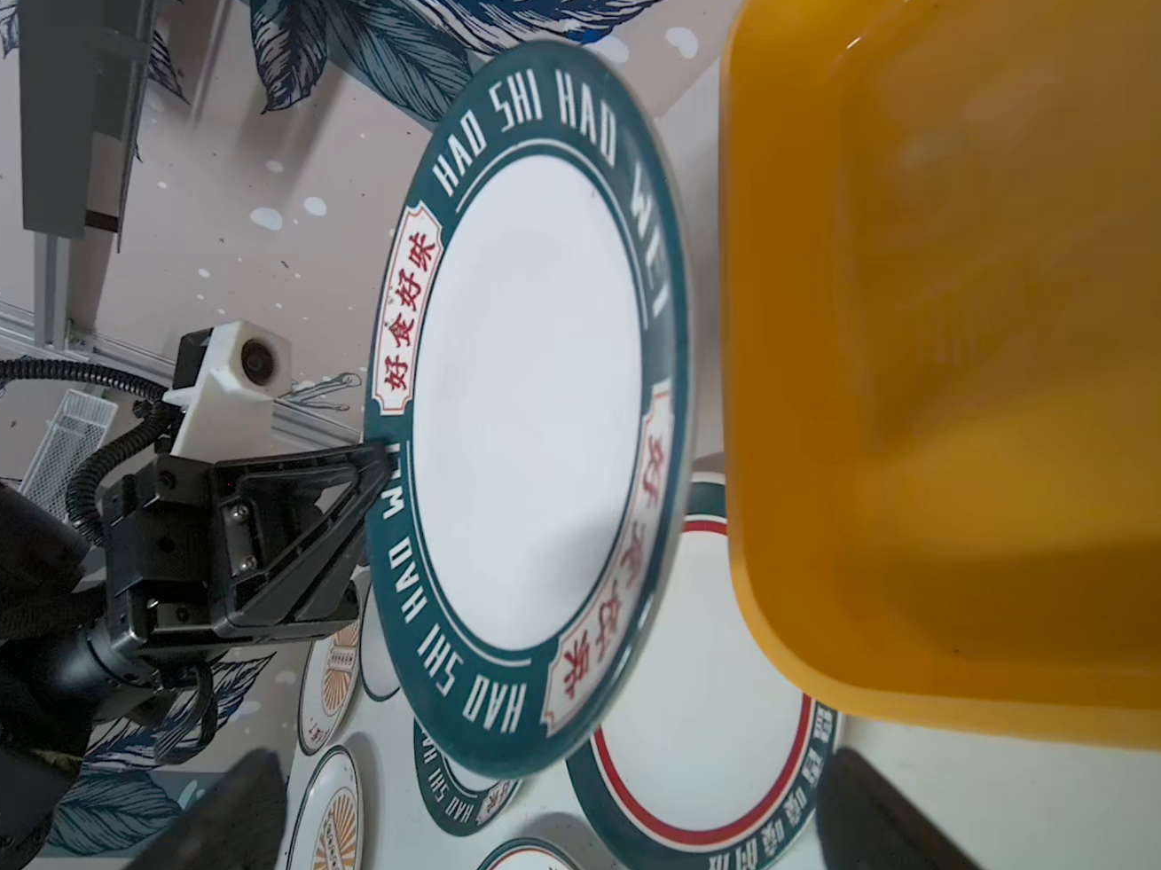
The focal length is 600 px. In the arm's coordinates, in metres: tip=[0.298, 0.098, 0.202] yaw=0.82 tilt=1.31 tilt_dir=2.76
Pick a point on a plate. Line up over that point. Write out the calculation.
Plate: at (528, 398)
Spot straight below the gripper: (1024, 844)
Offset right in the image ≈ -0.019 m
Offset up in the image ≈ 0.093 m
Image right, in the arm's axes = (cos(yaw), sin(yaw)) = (cos(0.82), sin(0.82)) = (0.682, 0.731)
Image up, in the arm's axes = (-sin(yaw), cos(yaw)) = (-0.731, 0.682)
Move = offset right × image right + offset up × image up = -0.019 × (0.682, 0.731) + 0.093 × (-0.731, 0.682) = (-0.081, 0.050) m
New position = tip + move = (0.298, 0.098) + (-0.081, 0.050) = (0.217, 0.148) m
Distance to move = √((-0.081)² + 0.050²) = 0.095 m
Lined up already (within 0.02 m)? 0.095 ≥ 0.02, so no
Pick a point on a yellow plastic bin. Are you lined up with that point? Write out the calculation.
Yellow plastic bin: at (1065, 137)
Spot straight below the gripper: (1024, 844)
Offset right in the image ≈ 0.113 m
Offset up in the image ≈ 0.213 m
Image right, in the arm's axes = (cos(yaw), sin(yaw)) = (cos(0.82), sin(0.82)) = (0.682, 0.731)
Image up, in the arm's axes = (-sin(yaw), cos(yaw)) = (-0.731, 0.682)
Move = offset right × image right + offset up × image up = 0.113 × (0.682, 0.731) + 0.213 × (-0.731, 0.682) = (-0.079, 0.228) m
New position = tip + move = (0.298, 0.098) + (-0.079, 0.228) = (0.219, 0.326) m
Distance to move = √((-0.079)² + 0.228²) = 0.241 m
Lined up (within 0.02 m)? 0.241 ≥ 0.02, so no
